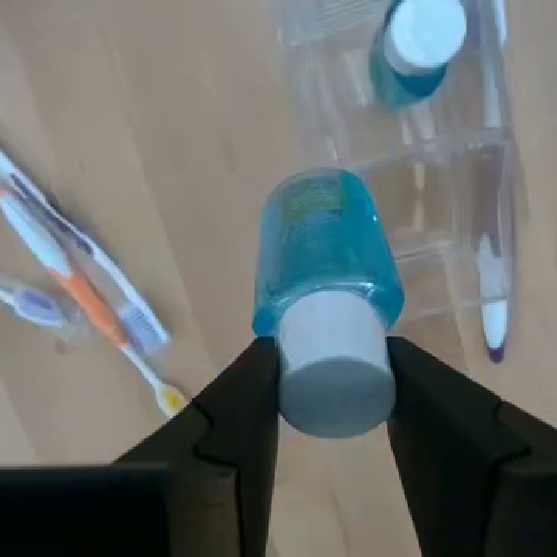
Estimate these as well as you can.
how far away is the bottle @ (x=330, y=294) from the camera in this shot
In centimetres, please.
10.4 cm
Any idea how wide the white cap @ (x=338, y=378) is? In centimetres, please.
1.9 cm
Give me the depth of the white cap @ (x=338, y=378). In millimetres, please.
90 mm
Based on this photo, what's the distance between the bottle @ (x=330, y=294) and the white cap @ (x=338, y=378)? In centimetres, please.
2.0 cm
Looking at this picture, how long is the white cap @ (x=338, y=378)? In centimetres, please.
2.8 cm
